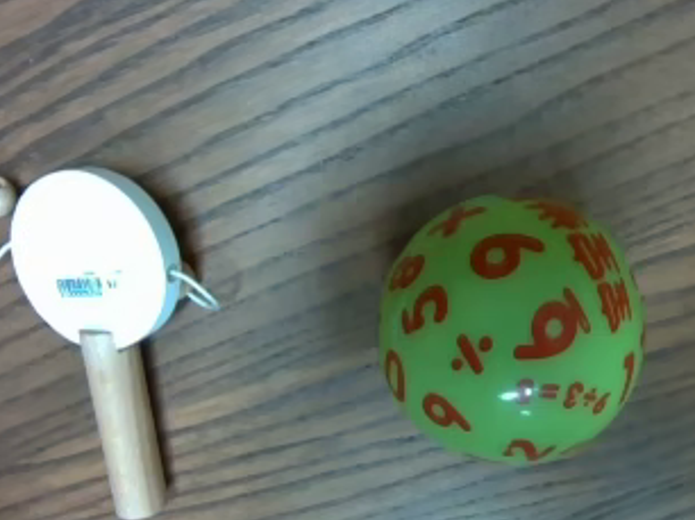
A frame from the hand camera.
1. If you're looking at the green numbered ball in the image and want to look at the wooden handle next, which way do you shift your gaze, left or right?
Left.
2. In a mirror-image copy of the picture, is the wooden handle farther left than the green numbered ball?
No.
